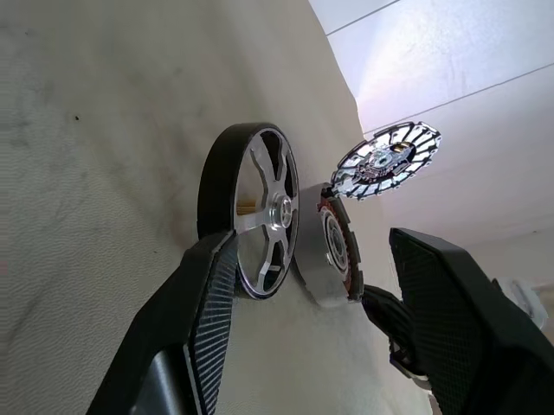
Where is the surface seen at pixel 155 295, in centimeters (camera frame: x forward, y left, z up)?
(7.2, 2.6, -1.8)

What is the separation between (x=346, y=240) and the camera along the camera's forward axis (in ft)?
0.960

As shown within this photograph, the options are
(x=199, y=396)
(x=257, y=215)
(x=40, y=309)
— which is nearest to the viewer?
(x=199, y=396)

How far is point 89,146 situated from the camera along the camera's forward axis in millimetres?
118

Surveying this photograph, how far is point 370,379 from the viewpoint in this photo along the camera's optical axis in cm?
33.8

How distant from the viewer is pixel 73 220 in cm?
10.6

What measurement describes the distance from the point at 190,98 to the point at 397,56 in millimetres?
729

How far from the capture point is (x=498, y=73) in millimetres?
799

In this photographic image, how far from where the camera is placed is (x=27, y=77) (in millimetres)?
105

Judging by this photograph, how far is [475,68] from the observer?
2.595ft

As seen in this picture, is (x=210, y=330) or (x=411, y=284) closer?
(x=210, y=330)

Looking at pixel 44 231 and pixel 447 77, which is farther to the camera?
pixel 447 77

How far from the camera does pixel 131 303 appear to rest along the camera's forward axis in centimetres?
11.5

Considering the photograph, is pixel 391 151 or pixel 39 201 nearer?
pixel 39 201

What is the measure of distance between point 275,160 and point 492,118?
0.953 metres

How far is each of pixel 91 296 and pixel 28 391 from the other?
0.028 m

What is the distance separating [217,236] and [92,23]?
0.337 ft

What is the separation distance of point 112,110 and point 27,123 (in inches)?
1.36

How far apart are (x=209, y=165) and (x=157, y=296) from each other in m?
0.073

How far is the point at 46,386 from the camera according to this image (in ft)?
0.286

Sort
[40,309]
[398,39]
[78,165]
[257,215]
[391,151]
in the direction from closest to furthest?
1. [40,309]
2. [78,165]
3. [257,215]
4. [391,151]
5. [398,39]

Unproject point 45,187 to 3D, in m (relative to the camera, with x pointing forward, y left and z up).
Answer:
(0.101, 0.069, 0.007)

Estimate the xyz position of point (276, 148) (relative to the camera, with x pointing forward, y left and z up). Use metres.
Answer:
(0.172, 0.000, 0.032)
